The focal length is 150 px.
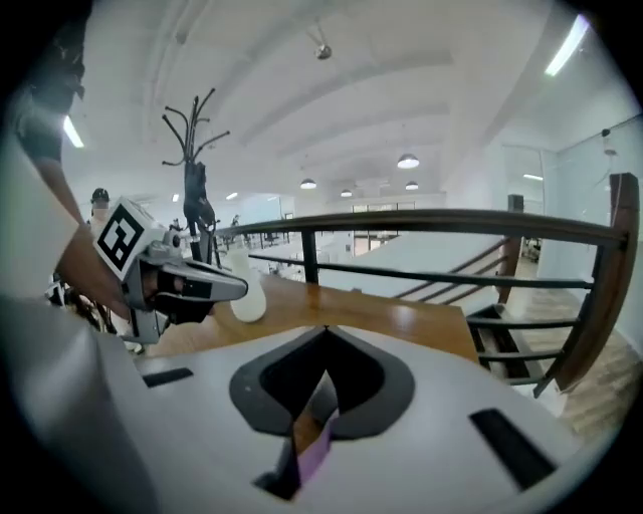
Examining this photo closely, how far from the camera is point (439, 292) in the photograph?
5.402ft

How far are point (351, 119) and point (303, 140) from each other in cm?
156.7

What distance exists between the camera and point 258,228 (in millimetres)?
854

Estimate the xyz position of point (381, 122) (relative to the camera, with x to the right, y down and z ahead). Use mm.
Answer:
(1413, -3335, 2967)

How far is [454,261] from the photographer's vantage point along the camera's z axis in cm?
153.2

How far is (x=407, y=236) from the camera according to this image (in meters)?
1.847

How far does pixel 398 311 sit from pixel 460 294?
1872mm

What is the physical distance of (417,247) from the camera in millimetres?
1779

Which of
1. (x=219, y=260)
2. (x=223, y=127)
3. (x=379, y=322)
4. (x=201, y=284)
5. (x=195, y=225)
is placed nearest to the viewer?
(x=201, y=284)

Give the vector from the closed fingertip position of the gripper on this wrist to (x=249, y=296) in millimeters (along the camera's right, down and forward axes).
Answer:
(-207, 66, 285)

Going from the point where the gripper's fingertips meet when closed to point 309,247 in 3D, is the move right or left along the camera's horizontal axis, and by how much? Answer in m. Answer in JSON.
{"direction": "left", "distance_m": 0.070}

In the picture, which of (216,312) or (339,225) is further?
(339,225)

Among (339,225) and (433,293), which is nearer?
(339,225)

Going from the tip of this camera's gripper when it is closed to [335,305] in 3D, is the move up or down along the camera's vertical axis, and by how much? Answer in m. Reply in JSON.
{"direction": "down", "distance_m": 0.118}

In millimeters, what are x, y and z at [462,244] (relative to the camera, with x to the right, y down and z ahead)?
(1674, -123, 1463)

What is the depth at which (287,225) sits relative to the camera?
73.2 cm

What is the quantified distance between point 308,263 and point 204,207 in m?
0.602

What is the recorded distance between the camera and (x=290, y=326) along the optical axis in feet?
1.263

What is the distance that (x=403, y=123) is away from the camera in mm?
2833

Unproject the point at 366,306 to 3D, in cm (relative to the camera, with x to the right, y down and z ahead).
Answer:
(13.2, 16.9, 46.5)

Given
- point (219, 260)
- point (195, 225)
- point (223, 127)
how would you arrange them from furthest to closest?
1. point (223, 127)
2. point (219, 260)
3. point (195, 225)

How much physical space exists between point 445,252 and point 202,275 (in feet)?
7.165

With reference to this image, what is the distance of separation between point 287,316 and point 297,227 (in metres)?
0.421

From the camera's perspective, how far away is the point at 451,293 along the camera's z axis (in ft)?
5.144

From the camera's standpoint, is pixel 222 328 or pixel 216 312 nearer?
pixel 222 328

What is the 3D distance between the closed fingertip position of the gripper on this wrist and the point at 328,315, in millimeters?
353

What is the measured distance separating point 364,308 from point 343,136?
4.825m
